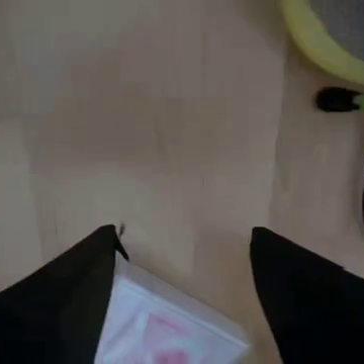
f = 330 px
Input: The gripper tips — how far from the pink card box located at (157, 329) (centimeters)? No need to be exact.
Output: 8
